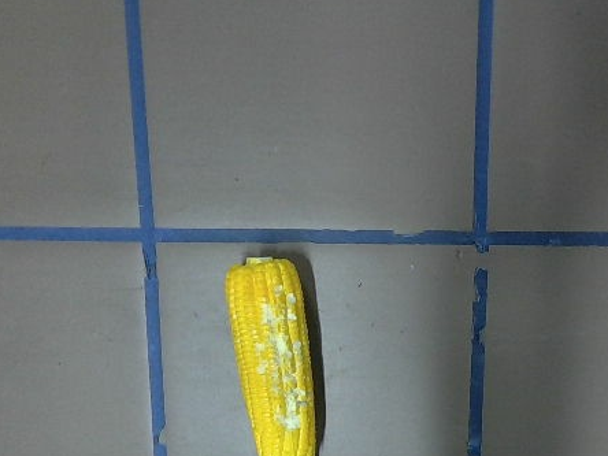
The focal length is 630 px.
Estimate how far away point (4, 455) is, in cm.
42.5
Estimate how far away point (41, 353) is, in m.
0.411
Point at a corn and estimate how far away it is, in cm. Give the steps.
Location: (264, 290)
Edge pixels: (241, 387), (312, 378)
Size in pixels = √((312 - 241)² + (387 - 378)²) = 72 px
Actual size ≈ 4.4 cm
Depth = focal length · actual size / size in pixels = 630 · 4.4 / 72 = 38.5 cm
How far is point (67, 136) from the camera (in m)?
0.383
